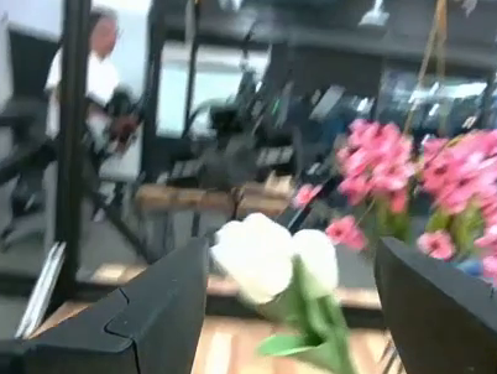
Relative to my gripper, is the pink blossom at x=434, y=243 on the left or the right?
The answer is right.

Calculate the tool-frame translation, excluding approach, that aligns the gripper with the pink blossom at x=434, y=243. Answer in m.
The alignment correction needed for the pink blossom at x=434, y=243 in the gripper's own frame is 0.152 m to the right and 0.127 m down.

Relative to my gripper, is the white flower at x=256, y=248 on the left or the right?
The answer is left.

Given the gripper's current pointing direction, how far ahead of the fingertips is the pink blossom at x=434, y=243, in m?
Close to 0.244 m.

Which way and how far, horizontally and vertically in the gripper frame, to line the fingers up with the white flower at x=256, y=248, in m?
Move the gripper 0.014 m to the left and 0.046 m down.

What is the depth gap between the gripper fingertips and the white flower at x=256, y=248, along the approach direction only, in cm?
About 8.8 cm, forward only.

